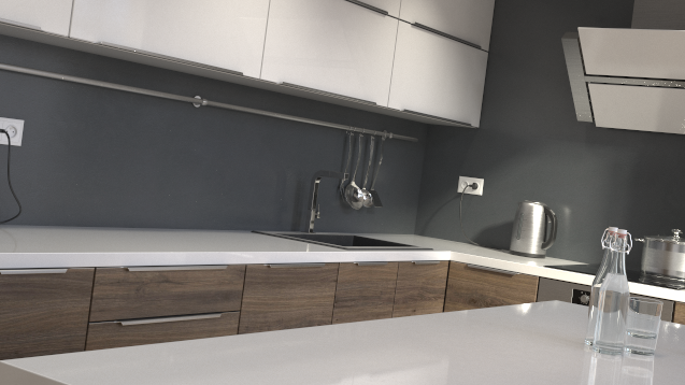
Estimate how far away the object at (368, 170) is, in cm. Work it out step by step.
Edges: (360, 133), (357, 209)
Actual size ≈ 37.0 cm
Size in pixels = sqrt((360 - 357)^2 + (209 - 133)^2) = 76 px
Focal length ≈ 950 px
Distance = focal length * actual size / size in pixels = 950 * 37.0 / 76 = 462.5 cm
